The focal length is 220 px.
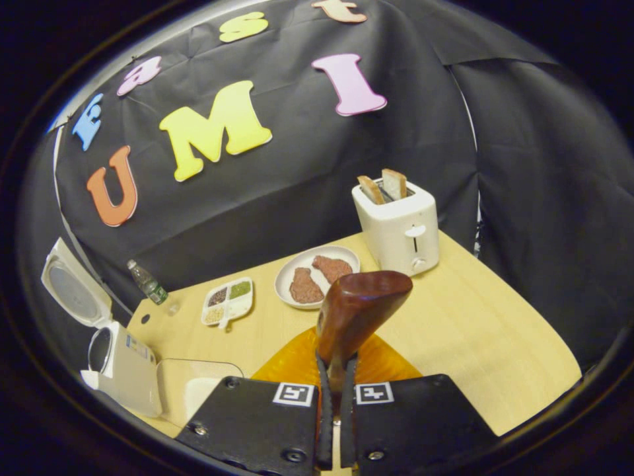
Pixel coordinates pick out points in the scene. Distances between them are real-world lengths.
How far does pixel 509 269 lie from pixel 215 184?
46.77 inches

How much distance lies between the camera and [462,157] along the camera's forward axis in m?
0.632

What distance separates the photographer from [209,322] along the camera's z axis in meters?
0.436

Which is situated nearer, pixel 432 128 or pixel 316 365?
pixel 316 365

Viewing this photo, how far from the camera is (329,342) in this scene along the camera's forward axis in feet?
0.282

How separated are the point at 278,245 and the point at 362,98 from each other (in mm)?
644

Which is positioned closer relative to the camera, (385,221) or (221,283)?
(385,221)

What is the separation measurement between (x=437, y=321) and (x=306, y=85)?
78.6cm

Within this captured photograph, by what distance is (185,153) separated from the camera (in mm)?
554

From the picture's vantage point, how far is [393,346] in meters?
0.272

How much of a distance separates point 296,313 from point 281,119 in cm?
61.6

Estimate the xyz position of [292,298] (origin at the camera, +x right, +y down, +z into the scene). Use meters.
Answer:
(-0.056, 0.149, 0.445)

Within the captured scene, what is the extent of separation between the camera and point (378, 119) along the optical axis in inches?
22.66

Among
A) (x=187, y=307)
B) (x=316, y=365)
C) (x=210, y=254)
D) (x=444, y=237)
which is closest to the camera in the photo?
(x=316, y=365)

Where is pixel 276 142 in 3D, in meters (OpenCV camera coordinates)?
(-0.131, -0.335, 0.588)

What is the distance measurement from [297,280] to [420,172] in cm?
59.0

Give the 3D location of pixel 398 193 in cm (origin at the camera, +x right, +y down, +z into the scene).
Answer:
(16.1, -10.2, 39.2)

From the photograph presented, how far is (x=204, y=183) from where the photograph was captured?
0.604 m

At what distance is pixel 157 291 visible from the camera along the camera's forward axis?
477 mm

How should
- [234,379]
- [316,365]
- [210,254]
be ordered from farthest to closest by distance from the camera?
[210,254] → [316,365] → [234,379]

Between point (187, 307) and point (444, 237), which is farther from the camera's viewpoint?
point (187, 307)

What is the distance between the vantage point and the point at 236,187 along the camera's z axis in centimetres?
62.7

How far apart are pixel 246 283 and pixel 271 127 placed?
1.755 ft
